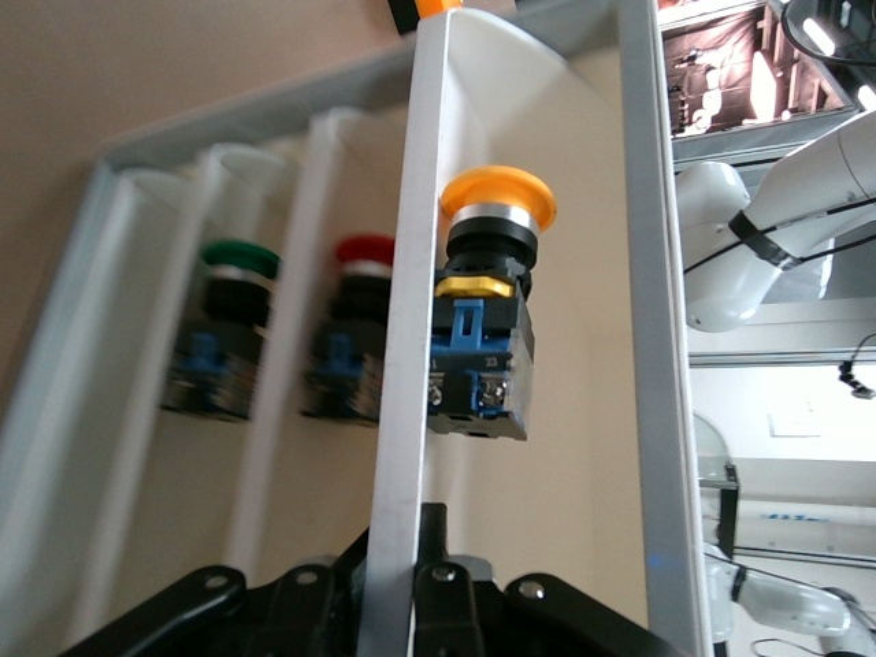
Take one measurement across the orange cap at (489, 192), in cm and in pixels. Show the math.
Actual span: about 3.6 cm
Edges: (446, 187), (555, 202)
Span in the image = sqrt((555 - 446)^2 + (202 - 187)^2) = 110 px
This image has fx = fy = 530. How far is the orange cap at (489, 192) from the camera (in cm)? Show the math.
Distance = focal length * actual span / span in the image = 530 * 3.6 / 110 = 17.3 cm
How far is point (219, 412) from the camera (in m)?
0.217
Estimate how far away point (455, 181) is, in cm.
17.4
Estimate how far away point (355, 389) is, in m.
0.200
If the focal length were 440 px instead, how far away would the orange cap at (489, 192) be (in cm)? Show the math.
Distance = focal length * actual span / span in the image = 440 * 3.6 / 110 = 14.4 cm
